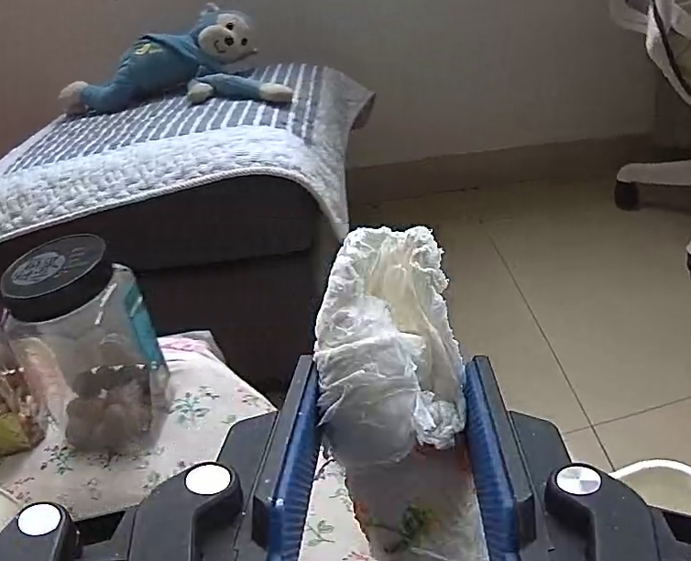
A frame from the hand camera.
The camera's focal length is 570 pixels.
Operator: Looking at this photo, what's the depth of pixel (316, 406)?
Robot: Maybe 10.9 cm.
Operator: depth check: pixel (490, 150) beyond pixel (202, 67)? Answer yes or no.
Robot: Yes.
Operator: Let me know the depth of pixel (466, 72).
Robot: I'd say 117.3 cm.
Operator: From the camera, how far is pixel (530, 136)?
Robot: Roughly 125.9 cm.
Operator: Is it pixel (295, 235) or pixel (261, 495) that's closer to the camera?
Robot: Pixel (261, 495) is nearer.
